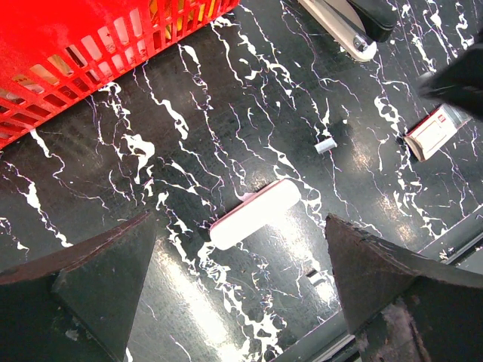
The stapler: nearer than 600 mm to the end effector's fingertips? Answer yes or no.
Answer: Yes.
